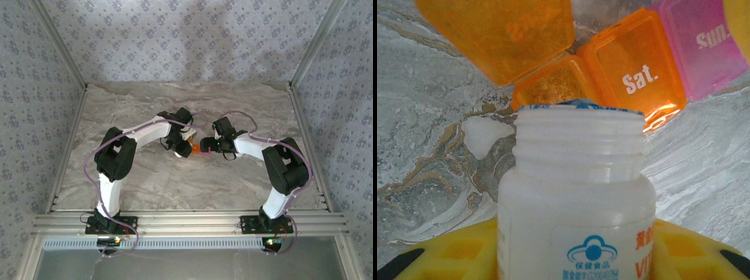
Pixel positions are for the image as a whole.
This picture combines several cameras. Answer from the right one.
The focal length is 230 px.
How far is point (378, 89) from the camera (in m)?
0.088
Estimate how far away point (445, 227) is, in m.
0.112
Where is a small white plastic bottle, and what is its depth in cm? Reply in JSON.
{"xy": [575, 193], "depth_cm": 5.3}
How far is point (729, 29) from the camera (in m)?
0.080
